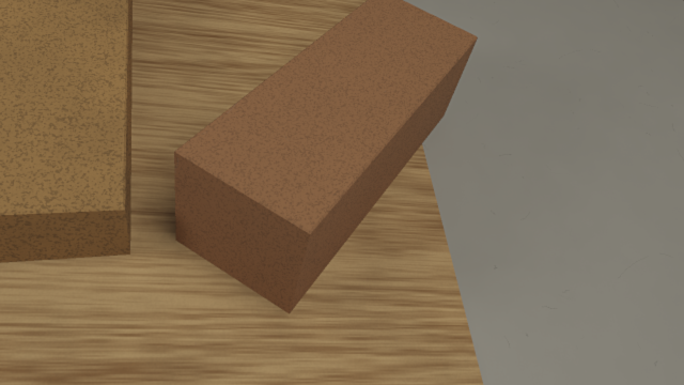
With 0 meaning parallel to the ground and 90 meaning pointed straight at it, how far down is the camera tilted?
about 47°
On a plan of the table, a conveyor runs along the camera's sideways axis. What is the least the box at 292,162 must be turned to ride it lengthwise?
about 59°
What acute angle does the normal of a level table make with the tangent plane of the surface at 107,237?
about 0°
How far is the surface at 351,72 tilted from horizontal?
about 0°
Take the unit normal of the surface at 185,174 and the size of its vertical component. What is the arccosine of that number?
about 90°
